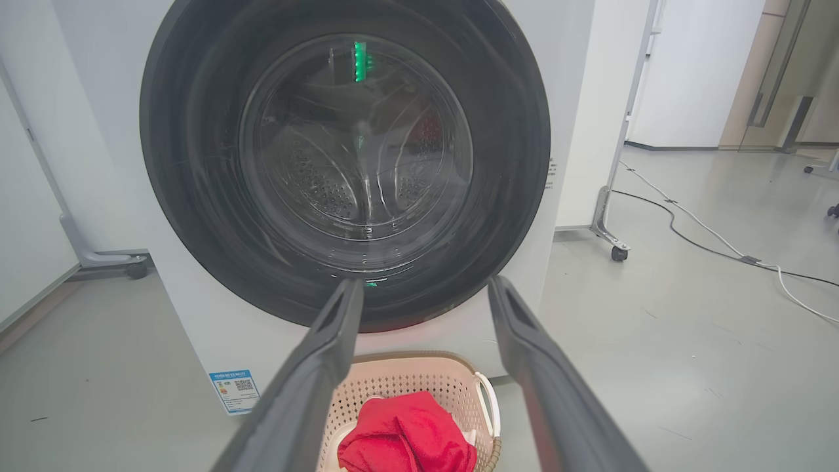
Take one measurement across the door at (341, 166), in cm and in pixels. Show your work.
Real size ≈ 43.4 cm
Opposite edges: (146, 166), (548, 166)
Apparent size = 548 - 146 = 402 px
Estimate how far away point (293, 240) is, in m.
0.423
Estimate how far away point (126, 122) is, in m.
0.325
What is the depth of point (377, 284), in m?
0.424
